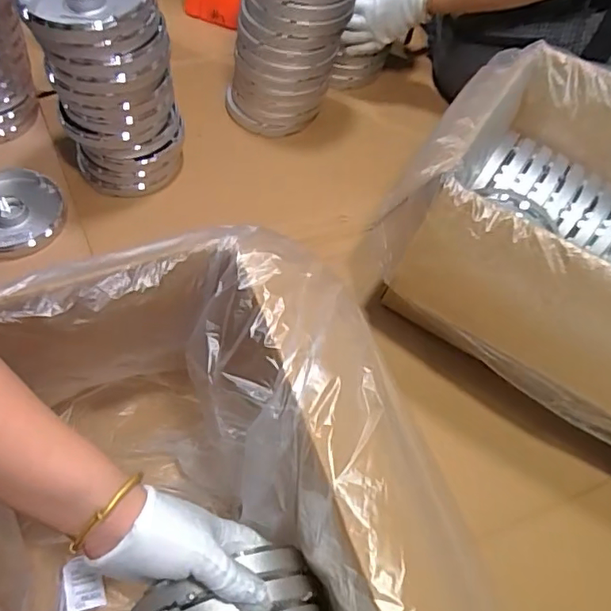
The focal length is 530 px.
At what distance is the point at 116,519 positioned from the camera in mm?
312

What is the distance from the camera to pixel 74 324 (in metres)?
0.38

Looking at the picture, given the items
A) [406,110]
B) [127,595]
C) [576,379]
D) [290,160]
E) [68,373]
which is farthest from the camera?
[406,110]

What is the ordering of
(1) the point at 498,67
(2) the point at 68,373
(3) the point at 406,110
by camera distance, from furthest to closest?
(3) the point at 406,110
(1) the point at 498,67
(2) the point at 68,373

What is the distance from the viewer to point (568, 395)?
51.8 cm

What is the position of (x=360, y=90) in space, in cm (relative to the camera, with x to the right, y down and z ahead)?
(7.9, -33.1, 85.7)

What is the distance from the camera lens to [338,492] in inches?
12.79

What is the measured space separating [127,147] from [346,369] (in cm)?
43.1

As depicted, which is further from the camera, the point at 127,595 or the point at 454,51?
the point at 454,51

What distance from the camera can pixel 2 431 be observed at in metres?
0.29

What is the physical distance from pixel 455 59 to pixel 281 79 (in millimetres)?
265

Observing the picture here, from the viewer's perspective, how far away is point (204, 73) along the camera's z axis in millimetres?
806

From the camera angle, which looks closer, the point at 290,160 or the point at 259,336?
the point at 259,336

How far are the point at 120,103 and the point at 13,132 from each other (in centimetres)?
25.5

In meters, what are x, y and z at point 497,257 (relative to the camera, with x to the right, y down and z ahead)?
(0.162, -0.040, 0.486)

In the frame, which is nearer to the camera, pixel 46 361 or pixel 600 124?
pixel 46 361

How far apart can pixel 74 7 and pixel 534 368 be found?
22.59 inches

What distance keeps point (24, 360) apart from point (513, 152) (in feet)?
1.80

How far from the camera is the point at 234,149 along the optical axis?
78.6 cm

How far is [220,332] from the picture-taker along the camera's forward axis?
39.1 cm

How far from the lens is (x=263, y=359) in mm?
369

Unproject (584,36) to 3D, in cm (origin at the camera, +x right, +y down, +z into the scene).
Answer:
(33.8, -33.1, 71.8)

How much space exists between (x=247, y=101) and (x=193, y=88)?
10.7 centimetres
